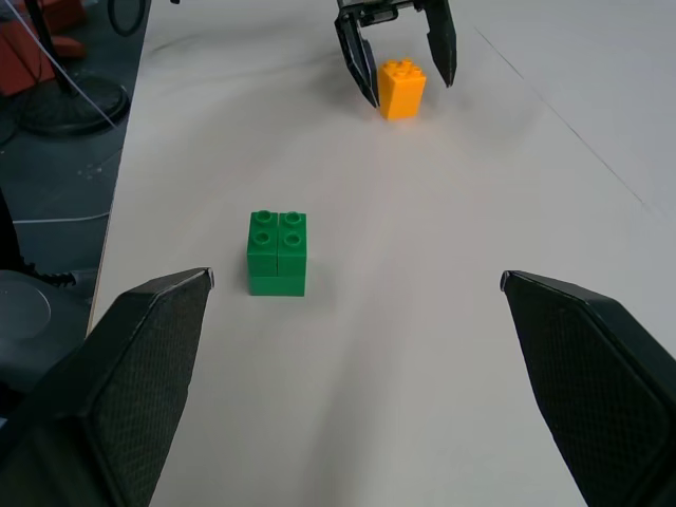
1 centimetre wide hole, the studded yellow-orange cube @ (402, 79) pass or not No.
